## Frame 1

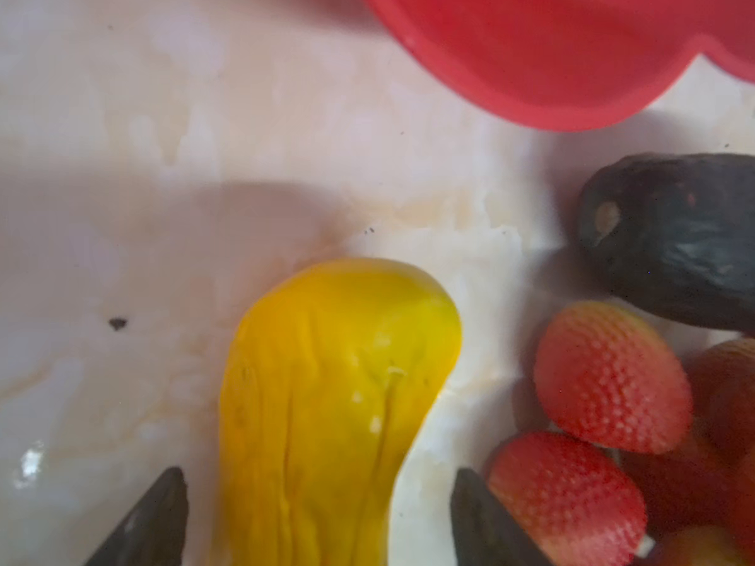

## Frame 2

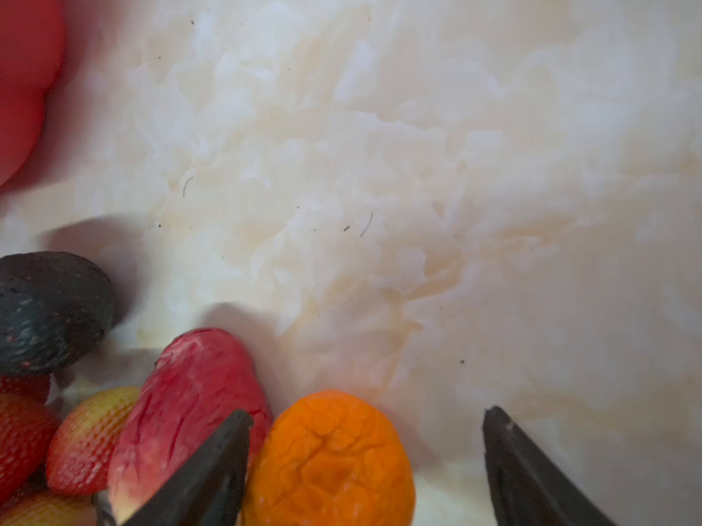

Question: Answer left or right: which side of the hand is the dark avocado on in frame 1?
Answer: right

